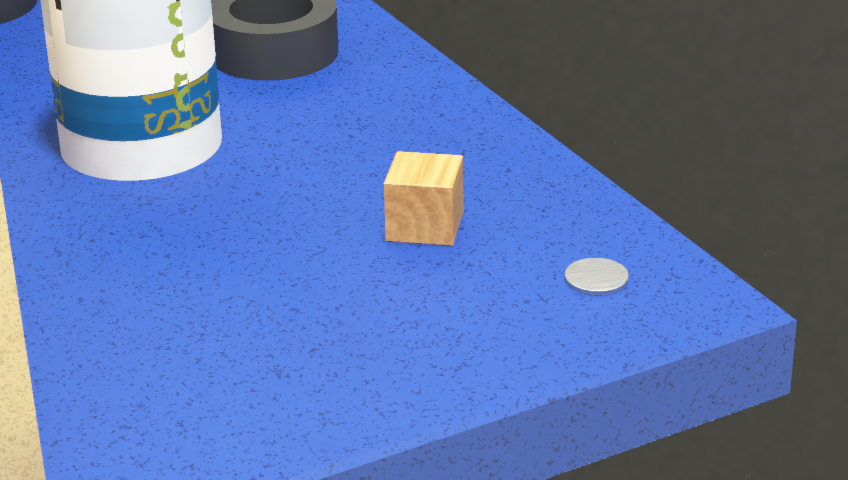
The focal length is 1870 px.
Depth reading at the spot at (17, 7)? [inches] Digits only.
29.7
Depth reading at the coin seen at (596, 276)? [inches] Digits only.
22.4
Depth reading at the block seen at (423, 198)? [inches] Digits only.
23.0
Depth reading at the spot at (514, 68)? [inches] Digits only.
52.4
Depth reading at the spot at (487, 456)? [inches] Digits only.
20.4
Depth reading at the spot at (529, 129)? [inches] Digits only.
26.0
